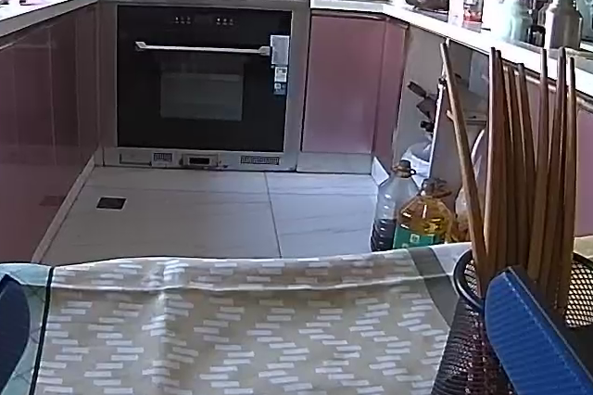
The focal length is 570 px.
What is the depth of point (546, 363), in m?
0.08
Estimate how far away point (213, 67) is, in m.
2.46
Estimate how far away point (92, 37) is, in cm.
236.5
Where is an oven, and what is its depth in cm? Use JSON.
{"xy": [204, 80], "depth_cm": 247.2}
